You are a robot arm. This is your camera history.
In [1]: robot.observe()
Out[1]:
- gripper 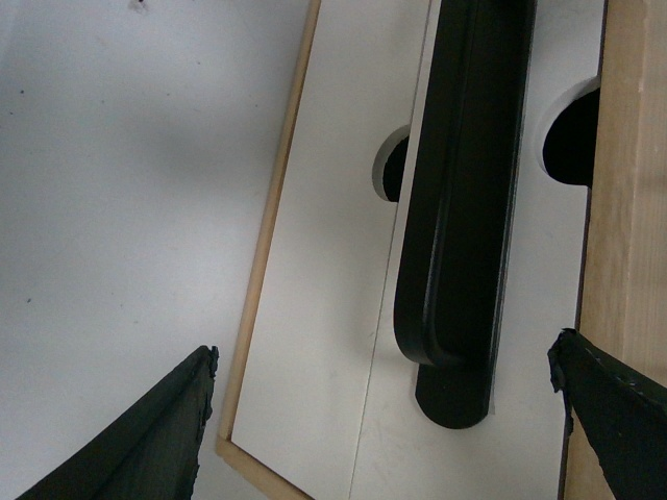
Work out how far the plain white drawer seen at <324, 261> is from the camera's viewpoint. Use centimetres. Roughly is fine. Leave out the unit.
22
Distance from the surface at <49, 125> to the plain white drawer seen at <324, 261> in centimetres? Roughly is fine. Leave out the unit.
15
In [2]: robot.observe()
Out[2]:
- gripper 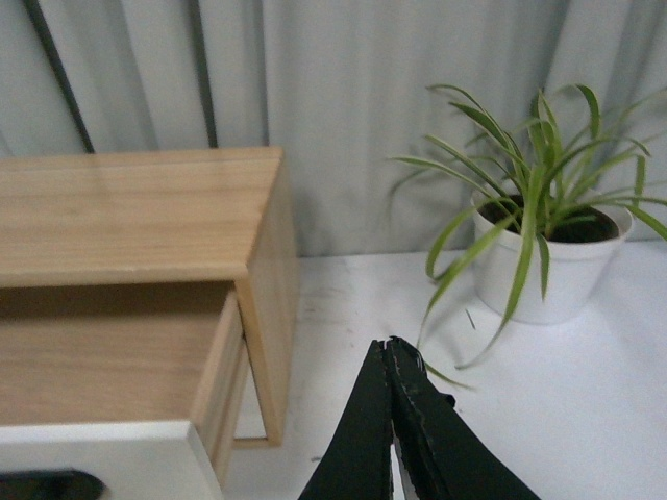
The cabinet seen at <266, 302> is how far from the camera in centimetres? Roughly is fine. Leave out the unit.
34
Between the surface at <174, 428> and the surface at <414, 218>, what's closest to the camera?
surface at <174, 428>
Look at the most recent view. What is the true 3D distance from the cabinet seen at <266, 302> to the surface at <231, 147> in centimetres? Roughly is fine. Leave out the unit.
30
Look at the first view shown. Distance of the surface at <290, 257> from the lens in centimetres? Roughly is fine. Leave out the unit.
25
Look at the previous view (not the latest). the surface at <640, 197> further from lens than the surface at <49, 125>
No.
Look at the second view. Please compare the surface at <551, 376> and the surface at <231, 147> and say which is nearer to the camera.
surface at <551, 376>
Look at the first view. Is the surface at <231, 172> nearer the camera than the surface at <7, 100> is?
No.
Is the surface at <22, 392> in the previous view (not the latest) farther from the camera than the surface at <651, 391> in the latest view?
No.
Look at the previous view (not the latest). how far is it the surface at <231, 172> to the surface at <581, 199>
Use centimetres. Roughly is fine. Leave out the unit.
21
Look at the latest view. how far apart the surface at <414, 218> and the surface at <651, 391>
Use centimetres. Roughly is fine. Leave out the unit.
36
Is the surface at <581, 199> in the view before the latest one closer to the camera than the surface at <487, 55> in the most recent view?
Yes.
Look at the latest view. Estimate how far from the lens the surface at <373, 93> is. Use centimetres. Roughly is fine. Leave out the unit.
53
